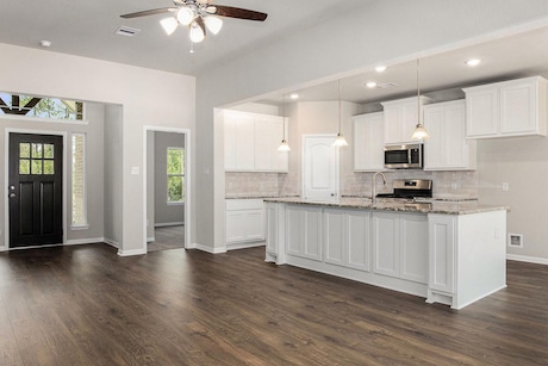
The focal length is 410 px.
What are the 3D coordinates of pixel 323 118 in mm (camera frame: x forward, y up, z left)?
(7929, 1230, -933)

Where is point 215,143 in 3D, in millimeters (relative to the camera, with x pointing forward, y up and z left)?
(6675, 641, 967)

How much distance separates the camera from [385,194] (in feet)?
25.6

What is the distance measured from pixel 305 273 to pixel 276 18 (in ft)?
10.1

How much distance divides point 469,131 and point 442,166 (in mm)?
722

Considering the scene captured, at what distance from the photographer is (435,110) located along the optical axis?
685 cm

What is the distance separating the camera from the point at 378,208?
176 inches

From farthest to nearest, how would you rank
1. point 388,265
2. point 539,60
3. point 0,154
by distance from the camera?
point 0,154
point 539,60
point 388,265

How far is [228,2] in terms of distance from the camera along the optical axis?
4.14 m

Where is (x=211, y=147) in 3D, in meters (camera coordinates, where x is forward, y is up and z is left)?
(6.69, 0.58, 1.03)

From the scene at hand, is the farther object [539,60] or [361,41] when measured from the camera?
[539,60]

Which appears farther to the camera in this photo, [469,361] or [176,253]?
[176,253]

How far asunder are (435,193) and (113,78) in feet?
18.4

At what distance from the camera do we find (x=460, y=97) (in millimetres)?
6839

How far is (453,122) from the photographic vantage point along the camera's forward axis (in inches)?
262

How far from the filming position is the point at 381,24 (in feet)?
13.3

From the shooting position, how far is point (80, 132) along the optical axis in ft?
24.3

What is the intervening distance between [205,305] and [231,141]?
12.8ft

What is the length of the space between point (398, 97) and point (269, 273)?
4.28 m

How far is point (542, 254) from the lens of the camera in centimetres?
612

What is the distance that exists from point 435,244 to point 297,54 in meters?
2.66

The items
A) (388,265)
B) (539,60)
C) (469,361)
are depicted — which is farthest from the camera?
(539,60)

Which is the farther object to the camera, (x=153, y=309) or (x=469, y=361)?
(x=153, y=309)
